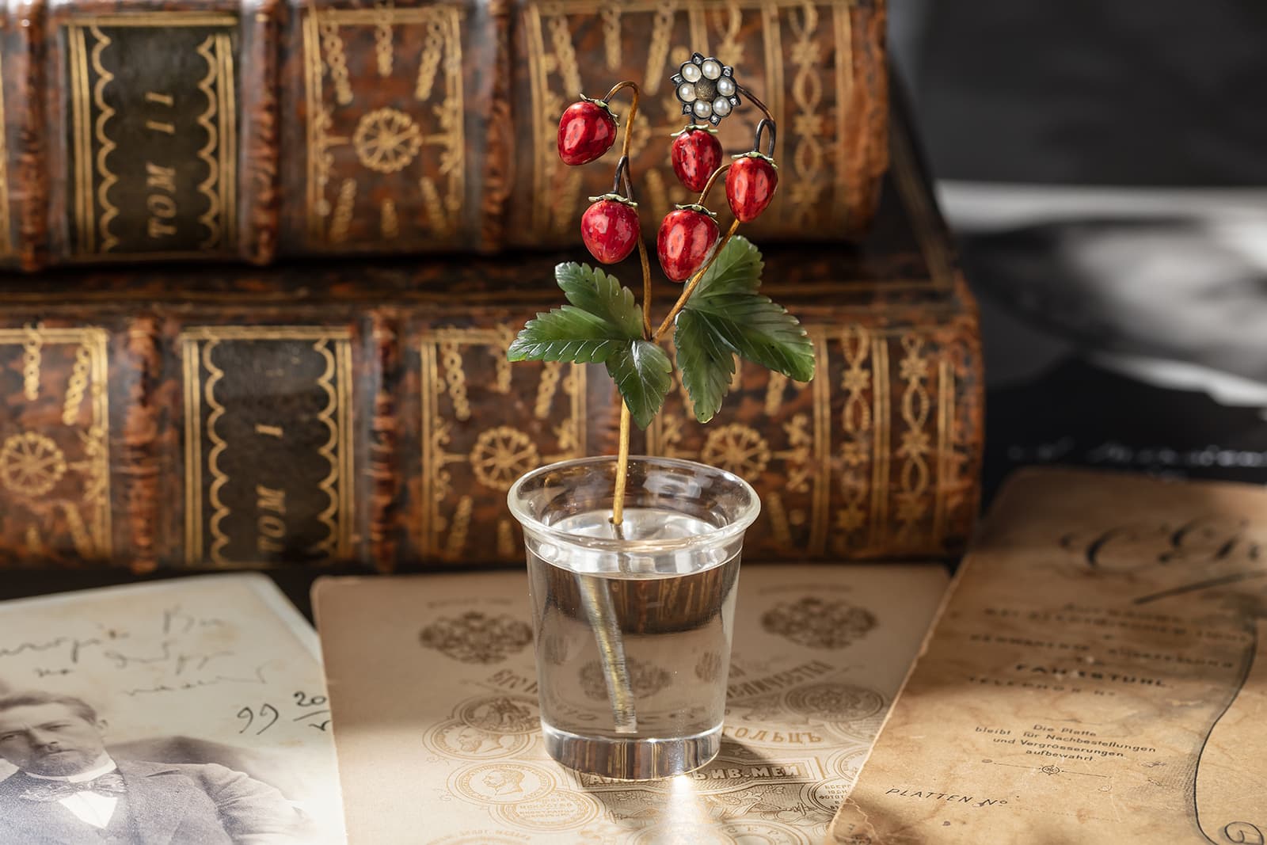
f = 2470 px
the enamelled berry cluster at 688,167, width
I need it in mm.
35 millimetres
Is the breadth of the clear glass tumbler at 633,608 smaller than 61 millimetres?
yes
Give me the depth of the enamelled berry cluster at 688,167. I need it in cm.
38.4 centimetres
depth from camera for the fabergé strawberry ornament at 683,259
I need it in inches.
15.1 inches
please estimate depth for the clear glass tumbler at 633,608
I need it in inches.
16.0 inches
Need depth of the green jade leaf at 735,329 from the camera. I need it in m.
0.392 metres
